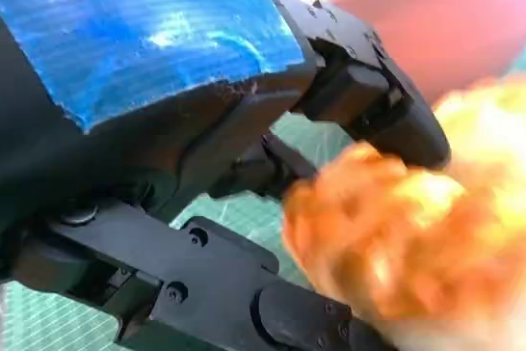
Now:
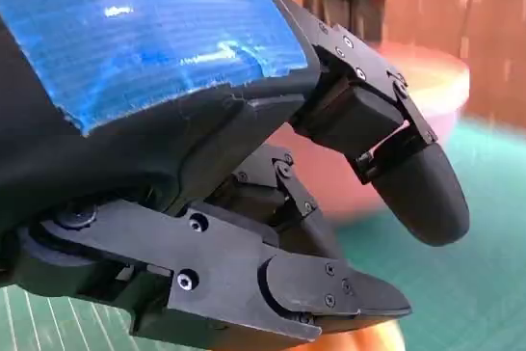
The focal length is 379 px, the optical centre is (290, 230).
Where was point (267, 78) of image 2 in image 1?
moved
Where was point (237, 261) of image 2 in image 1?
moved
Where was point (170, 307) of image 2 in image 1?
on the gripper
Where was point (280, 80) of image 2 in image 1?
moved
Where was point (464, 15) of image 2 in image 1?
out of view
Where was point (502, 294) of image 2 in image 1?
out of view
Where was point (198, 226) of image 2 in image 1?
on the gripper
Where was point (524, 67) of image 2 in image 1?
out of view
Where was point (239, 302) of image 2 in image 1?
moved
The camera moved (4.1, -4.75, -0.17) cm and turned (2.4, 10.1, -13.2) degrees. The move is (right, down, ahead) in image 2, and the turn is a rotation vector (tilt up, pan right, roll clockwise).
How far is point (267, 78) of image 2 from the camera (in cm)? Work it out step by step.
Match in image 1: it moved, so can't triangulate
Estimated depth: about 6.7 cm
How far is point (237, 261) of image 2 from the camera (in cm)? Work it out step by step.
Match in image 1: it moved, so can't triangulate
Estimated depth: about 8.1 cm
